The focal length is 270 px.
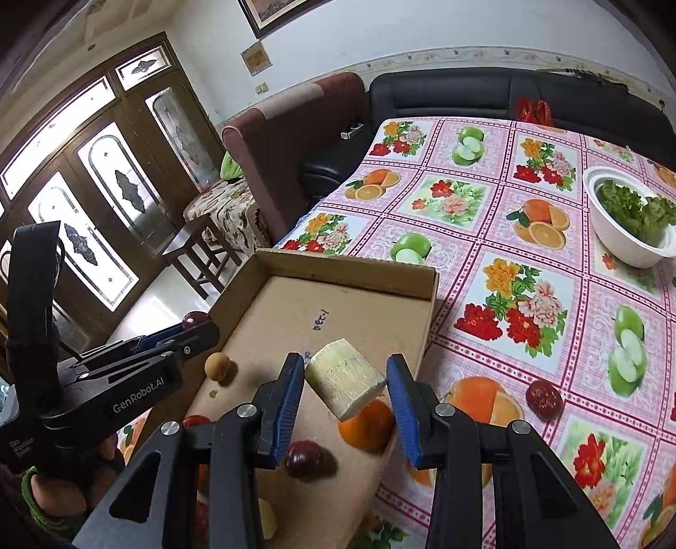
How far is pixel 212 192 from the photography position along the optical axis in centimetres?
223.2

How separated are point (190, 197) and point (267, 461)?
3261mm

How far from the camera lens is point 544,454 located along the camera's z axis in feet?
0.145

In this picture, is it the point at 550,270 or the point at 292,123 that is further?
the point at 292,123

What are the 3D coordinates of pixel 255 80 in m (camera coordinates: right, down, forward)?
(-0.763, -1.814, 1.875)

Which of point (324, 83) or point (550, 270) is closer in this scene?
point (550, 270)

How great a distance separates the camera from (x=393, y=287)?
232 millimetres

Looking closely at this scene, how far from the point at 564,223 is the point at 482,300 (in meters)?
0.162

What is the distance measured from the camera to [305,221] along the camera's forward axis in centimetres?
38.4

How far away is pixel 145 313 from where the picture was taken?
6.913 feet

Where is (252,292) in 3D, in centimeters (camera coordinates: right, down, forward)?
(-9.8, 2.0, 29.5)

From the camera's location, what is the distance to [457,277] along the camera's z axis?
232mm

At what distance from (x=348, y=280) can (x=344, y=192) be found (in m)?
0.192

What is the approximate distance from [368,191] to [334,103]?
1.295 meters

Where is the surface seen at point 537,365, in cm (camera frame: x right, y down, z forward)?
(15.1, 6.6, 14.9)

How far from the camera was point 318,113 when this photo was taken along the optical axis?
126.9cm

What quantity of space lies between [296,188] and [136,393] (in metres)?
1.383

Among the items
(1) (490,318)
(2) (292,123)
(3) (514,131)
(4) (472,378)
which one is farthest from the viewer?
(2) (292,123)

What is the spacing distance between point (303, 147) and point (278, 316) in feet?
4.146

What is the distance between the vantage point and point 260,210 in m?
1.431

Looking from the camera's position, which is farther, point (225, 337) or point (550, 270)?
point (225, 337)

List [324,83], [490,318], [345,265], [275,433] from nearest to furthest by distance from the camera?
[275,433], [490,318], [345,265], [324,83]

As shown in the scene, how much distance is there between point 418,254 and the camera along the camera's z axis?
0.873 feet
